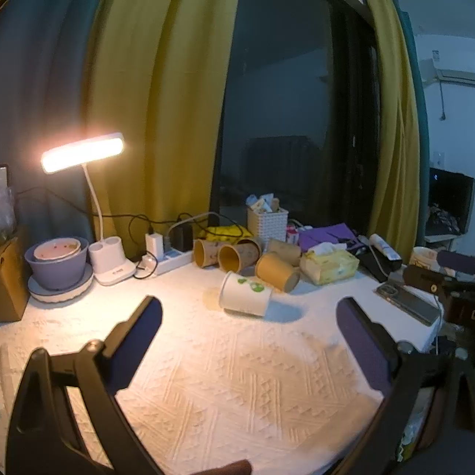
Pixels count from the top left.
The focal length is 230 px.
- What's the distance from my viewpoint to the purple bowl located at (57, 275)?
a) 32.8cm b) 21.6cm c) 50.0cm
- a
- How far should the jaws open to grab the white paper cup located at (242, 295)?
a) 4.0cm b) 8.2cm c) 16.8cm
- b
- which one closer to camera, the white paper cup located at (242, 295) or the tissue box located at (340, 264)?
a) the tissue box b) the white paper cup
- b
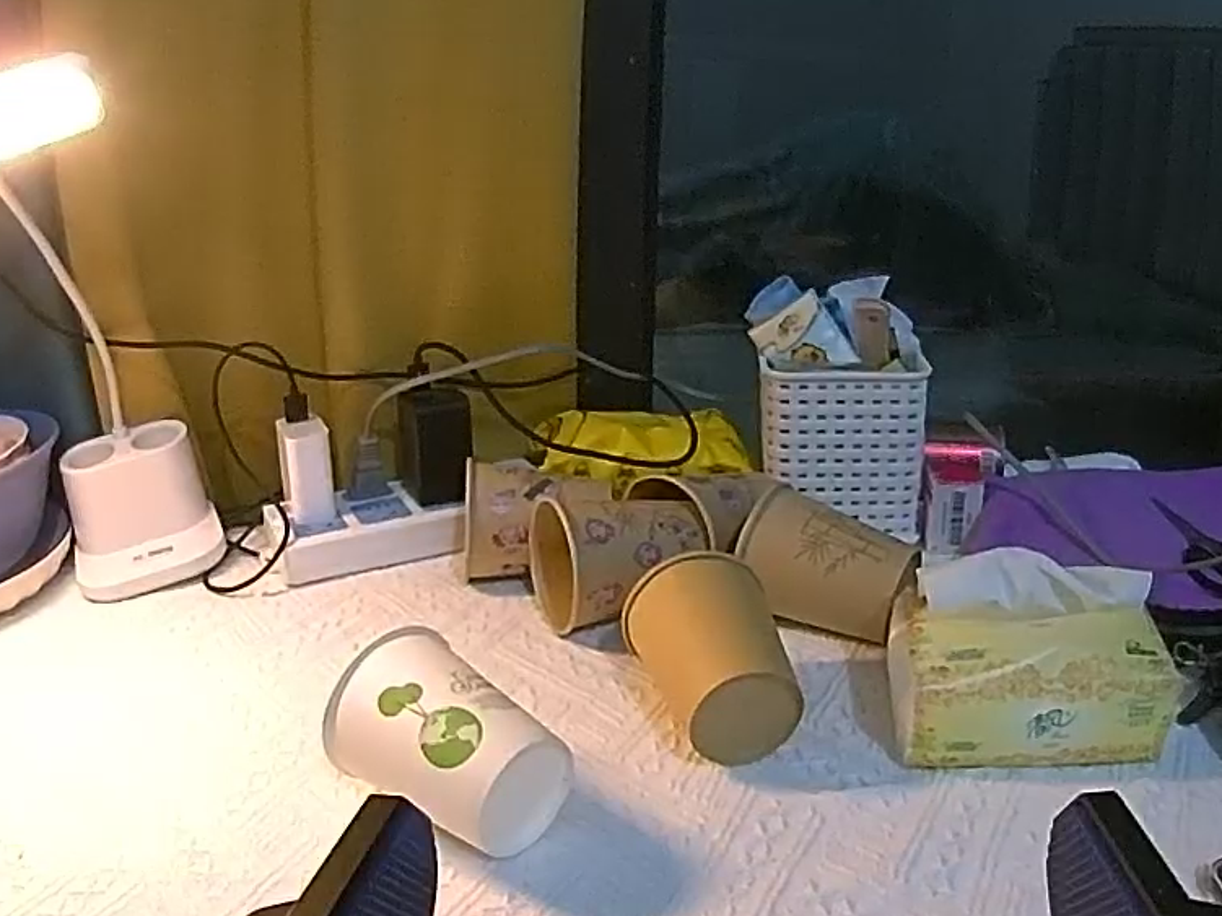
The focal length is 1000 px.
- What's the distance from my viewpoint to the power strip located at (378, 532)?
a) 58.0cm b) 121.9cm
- a
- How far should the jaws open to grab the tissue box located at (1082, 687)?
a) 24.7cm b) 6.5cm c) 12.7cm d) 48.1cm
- b
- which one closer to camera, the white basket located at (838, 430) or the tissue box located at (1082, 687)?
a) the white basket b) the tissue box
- b
